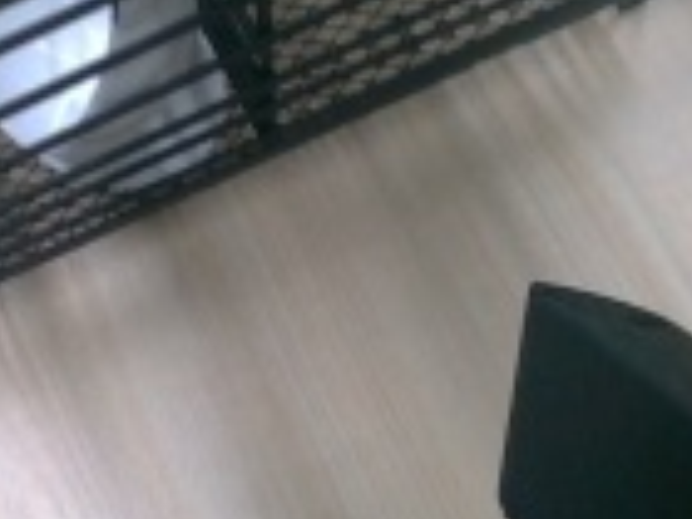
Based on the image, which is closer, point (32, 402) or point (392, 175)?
point (32, 402)

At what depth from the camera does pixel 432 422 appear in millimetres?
252

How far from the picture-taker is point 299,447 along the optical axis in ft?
0.82

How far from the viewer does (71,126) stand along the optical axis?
208mm

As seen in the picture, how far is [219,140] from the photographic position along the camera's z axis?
0.766 ft

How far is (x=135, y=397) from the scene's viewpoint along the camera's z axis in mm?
250

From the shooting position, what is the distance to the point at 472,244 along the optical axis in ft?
0.87

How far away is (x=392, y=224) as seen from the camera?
26.6 cm

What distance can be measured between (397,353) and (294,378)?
0.079 feet

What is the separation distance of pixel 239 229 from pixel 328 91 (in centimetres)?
4.1

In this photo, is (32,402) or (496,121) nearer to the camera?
(32,402)

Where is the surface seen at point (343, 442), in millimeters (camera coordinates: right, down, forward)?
(-2, 41, 250)

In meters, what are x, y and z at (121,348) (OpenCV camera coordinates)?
(-0.054, 0.021, 0.253)

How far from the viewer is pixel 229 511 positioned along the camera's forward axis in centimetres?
24.3

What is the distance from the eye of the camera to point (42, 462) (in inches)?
9.60

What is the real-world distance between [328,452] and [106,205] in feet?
0.25

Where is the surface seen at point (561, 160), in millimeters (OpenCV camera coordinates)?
(48, -23, 272)

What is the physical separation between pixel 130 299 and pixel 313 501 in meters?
0.06

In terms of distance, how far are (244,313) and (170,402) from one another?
28 mm

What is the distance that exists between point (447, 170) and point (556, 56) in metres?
0.04
